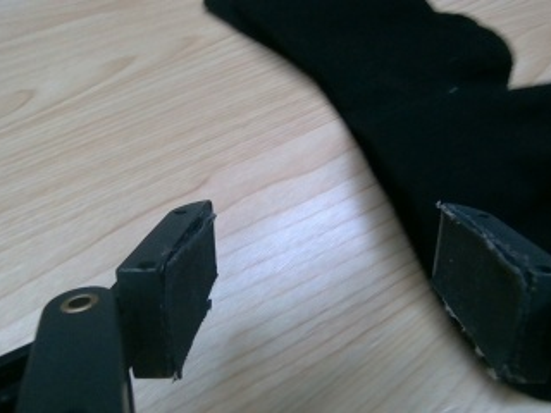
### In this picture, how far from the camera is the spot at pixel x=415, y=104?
17.1 cm

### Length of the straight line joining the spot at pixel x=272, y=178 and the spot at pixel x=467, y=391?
10.0 cm

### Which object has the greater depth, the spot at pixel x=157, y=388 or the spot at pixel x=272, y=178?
the spot at pixel x=272, y=178

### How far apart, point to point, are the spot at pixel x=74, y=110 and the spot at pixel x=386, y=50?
15.6 cm

